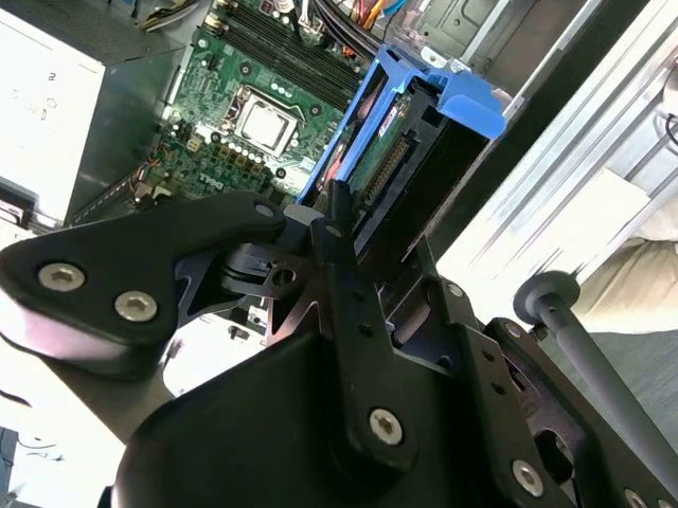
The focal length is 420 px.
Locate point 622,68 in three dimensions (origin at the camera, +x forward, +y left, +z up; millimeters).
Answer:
(399, -273, 177)

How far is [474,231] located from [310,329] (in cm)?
43.7

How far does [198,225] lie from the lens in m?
0.093

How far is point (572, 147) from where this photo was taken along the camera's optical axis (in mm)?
437

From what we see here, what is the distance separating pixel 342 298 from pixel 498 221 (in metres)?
0.437

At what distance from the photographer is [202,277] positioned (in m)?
0.097

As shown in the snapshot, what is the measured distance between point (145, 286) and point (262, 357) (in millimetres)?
24

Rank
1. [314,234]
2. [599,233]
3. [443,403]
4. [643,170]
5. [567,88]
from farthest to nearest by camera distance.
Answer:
[599,233] → [643,170] → [567,88] → [314,234] → [443,403]

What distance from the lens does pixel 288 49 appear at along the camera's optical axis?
37.7 cm

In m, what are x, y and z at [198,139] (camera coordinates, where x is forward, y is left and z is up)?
(0.425, 0.142, 0.114)

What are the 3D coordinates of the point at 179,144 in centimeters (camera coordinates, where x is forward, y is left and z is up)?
(42.9, 16.3, 11.0)

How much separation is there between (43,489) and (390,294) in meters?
2.558

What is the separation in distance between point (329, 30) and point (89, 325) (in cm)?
32.2

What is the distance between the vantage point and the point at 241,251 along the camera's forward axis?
0.104m

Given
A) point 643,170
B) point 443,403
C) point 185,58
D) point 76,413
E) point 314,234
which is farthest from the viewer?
point 643,170

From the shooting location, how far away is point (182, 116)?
41.6cm

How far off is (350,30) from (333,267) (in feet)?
0.910

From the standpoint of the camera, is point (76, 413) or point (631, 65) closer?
point (76, 413)

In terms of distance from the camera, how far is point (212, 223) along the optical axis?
3.77 inches

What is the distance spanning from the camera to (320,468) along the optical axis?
6.2 cm

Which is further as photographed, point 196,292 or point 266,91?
point 266,91

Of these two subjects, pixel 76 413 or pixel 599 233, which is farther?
pixel 599 233

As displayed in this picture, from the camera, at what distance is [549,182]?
457mm
